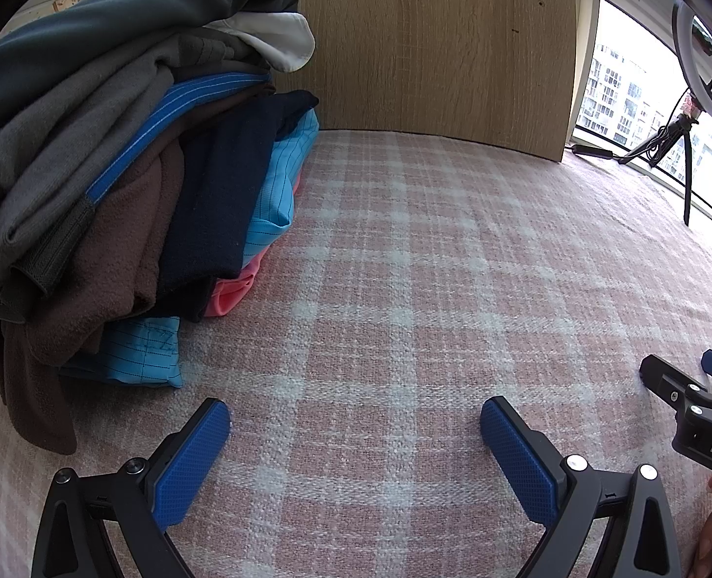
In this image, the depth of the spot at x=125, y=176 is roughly 8 cm.
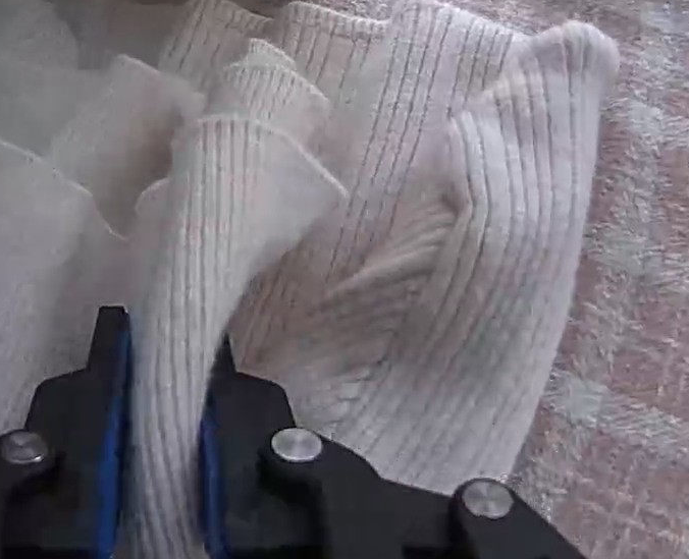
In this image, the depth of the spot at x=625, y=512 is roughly 14 cm.
